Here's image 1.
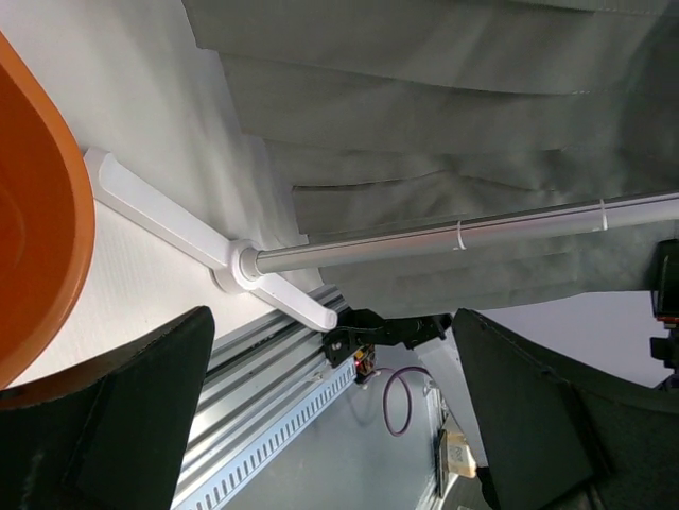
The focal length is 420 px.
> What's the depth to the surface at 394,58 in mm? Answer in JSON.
{"result_mm": 286}
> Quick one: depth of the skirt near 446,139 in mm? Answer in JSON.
{"result_mm": 337}
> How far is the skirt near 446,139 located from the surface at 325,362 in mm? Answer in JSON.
{"result_mm": 379}
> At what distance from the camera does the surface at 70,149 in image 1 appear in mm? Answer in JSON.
{"result_mm": 166}
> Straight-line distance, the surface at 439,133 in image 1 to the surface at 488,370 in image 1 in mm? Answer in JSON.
{"result_mm": 261}
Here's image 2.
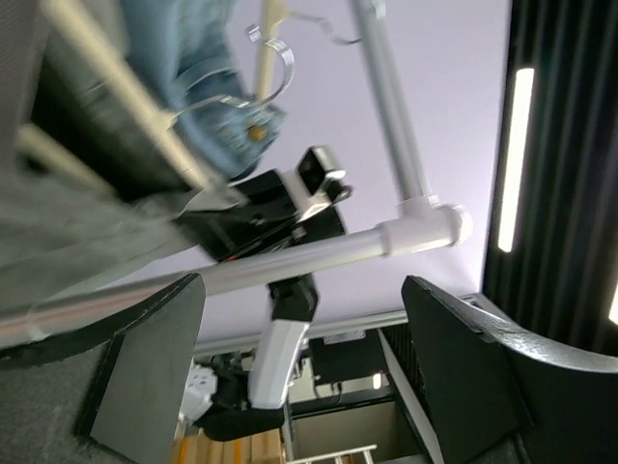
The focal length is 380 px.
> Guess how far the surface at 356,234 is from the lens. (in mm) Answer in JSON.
{"result_mm": 270}
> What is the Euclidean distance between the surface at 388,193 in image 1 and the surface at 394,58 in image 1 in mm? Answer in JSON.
{"result_mm": 124}
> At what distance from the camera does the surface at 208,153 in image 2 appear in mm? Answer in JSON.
{"result_mm": 325}
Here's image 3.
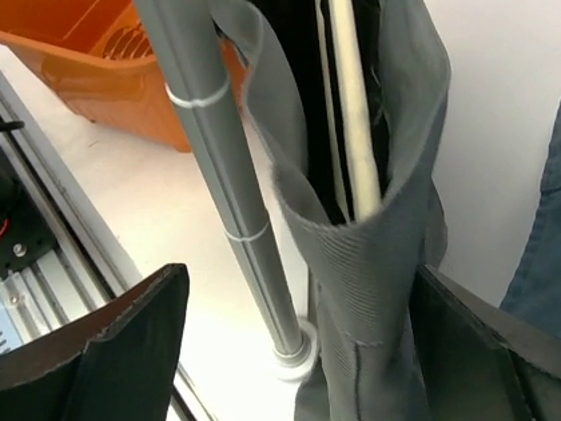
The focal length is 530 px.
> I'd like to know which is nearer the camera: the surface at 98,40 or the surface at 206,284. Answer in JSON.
{"result": "surface at 206,284"}
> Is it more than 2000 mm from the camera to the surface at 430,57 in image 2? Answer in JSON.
{"result": false}
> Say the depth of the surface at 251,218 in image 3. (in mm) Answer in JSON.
{"result_mm": 241}
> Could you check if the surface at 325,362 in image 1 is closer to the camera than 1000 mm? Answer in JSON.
{"result": true}
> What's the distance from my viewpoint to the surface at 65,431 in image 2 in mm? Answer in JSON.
{"result_mm": 66}
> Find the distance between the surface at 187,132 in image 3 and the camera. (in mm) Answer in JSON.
{"result_mm": 187}
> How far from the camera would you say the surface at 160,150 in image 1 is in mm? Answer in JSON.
{"result_mm": 387}
